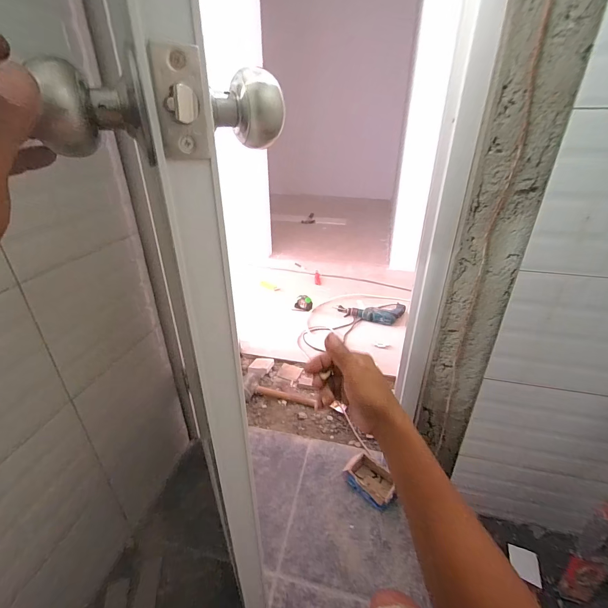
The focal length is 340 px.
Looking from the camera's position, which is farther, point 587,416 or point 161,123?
point 587,416

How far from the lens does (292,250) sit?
2.438 meters

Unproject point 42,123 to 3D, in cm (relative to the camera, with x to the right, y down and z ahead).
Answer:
(-15.4, -10.6, 19.8)

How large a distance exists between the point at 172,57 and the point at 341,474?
1065mm

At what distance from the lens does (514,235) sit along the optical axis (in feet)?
1.918

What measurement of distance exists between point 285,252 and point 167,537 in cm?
186.0

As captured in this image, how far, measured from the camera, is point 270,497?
38.40 inches

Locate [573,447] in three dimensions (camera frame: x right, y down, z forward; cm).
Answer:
(65.2, 34.6, 81.1)

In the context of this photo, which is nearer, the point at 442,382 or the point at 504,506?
the point at 442,382

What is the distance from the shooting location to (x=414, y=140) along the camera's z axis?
1.952 metres

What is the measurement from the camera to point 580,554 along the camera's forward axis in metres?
0.799

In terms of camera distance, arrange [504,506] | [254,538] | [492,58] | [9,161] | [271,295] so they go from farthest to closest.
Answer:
[271,295], [504,506], [492,58], [254,538], [9,161]

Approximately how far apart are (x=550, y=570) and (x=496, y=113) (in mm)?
1087

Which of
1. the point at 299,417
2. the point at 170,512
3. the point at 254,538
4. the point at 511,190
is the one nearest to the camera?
the point at 254,538

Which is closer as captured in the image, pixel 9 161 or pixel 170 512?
pixel 9 161

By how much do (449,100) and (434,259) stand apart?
0.279 m

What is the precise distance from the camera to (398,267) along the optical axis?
86.72 inches

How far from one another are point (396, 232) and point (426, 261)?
1671mm

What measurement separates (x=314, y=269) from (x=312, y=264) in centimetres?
6.7

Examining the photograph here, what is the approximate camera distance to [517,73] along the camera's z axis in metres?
0.480

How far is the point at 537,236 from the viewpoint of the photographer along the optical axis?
63.7 cm

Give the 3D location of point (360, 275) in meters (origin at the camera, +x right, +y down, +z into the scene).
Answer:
(0.344, -0.175, 2.058)

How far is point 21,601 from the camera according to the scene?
23.84 inches
